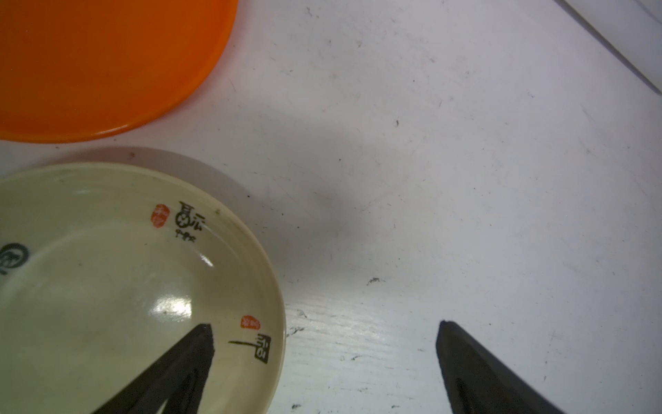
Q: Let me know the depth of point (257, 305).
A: roughly 123 mm
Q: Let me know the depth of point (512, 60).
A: roughly 171 mm
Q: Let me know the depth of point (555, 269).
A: roughly 189 mm
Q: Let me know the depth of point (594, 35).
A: roughly 191 mm
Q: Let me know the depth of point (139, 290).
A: roughly 113 mm
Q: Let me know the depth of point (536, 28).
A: roughly 176 mm
